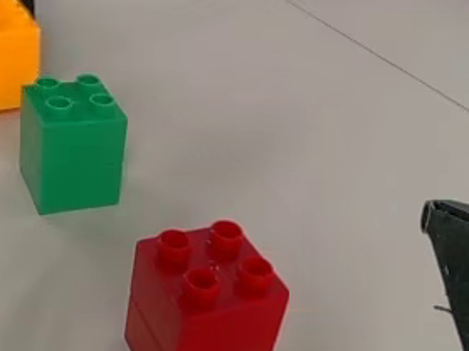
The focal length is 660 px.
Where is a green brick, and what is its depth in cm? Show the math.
Location: (74, 125)
Edge pixels: (73, 81), (73, 209)
Size in the image = 209 - 81 = 128 px
Physical size ≈ 4.8 cm
Depth = focal length * physical size / size in the image = 660 * 4.8 / 128 = 24.8 cm
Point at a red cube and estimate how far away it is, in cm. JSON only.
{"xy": [209, 299], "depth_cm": 16.4}
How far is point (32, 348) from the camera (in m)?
0.19
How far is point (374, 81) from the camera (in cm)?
39.3
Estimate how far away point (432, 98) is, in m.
0.38
